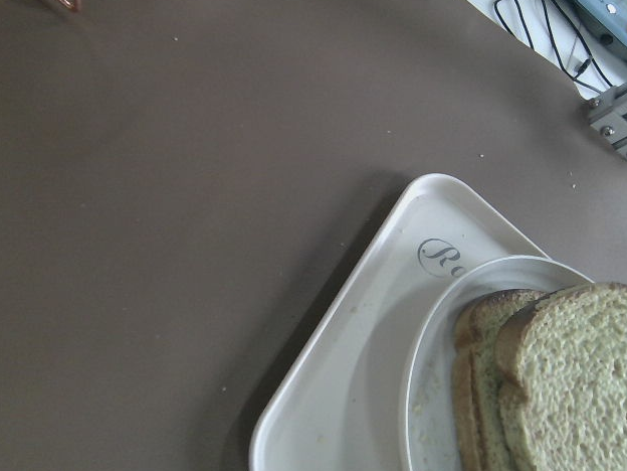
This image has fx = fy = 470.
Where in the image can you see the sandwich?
567,374
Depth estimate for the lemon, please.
I don't see a lemon.
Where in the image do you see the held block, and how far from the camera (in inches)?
I can't spot any held block.
